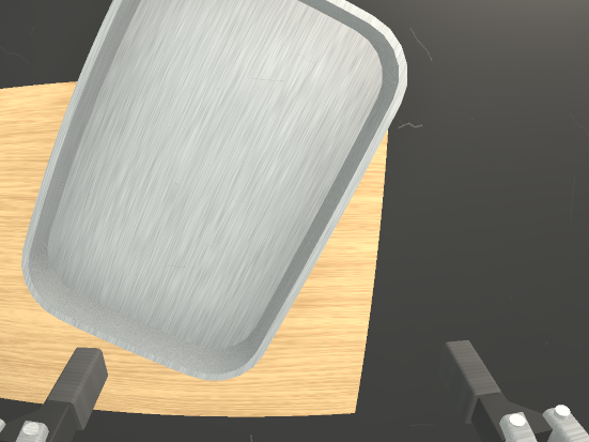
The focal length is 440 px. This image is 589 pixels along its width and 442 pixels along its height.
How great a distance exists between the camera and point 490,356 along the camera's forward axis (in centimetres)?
32.4

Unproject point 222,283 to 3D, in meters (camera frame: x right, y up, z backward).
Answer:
(-0.045, -0.039, -0.278)

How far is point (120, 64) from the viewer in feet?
0.76

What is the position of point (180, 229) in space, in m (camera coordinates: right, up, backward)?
(-0.070, -0.005, -0.265)

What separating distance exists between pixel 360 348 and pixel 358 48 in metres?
0.20

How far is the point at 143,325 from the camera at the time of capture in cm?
27.8

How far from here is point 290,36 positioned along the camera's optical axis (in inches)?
9.41

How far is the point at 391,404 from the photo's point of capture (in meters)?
0.33

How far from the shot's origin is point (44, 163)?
9.69 inches

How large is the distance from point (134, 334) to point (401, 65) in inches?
8.86

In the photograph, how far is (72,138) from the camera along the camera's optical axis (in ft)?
0.74

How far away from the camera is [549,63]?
0.26 metres
